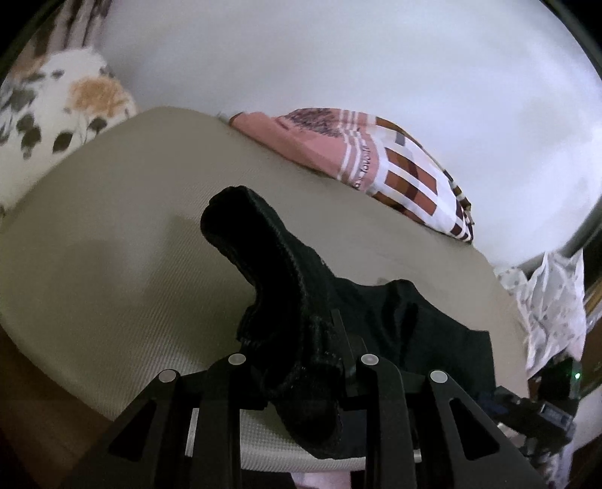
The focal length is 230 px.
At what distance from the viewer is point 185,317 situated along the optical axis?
0.191 meters

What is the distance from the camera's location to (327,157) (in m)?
0.421

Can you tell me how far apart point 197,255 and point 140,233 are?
7.7 centimetres

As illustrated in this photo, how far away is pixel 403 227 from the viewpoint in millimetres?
464

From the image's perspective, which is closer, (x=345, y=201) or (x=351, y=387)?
(x=351, y=387)

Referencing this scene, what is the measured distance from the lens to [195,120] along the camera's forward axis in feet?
1.410

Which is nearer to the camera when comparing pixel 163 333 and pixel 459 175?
pixel 163 333

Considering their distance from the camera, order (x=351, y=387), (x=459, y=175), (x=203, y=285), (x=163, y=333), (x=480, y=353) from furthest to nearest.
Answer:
(x=459, y=175) > (x=480, y=353) > (x=203, y=285) > (x=163, y=333) > (x=351, y=387)

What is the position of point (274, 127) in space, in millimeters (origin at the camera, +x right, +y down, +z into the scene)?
(-57, -265, 429)

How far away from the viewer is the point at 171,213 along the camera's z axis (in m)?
0.255

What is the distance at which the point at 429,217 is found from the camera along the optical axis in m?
0.503

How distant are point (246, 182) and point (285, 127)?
179mm

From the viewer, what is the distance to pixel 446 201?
1.661ft

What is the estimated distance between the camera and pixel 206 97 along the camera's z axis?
51.9 centimetres

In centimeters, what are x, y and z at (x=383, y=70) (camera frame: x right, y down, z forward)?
(20.9, -47.0, 42.6)

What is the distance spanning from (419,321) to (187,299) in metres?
0.271

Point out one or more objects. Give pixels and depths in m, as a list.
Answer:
- pillow (376, 161): 0.432 m
- bed (112, 245): 0.194 m

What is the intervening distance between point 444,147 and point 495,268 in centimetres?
67.0
